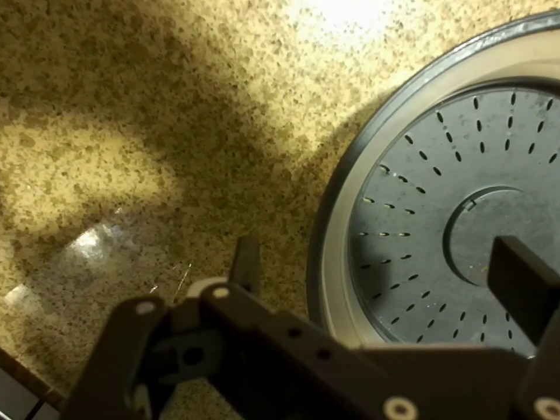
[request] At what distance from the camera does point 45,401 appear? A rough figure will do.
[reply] 308 millimeters
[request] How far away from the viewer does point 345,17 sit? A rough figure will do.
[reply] 266 millimeters
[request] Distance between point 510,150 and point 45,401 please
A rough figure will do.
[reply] 365 millimeters
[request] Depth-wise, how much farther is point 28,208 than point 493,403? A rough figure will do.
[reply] 217 millimeters
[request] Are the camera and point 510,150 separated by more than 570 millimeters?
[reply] no
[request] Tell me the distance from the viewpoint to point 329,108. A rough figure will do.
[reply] 281 millimeters
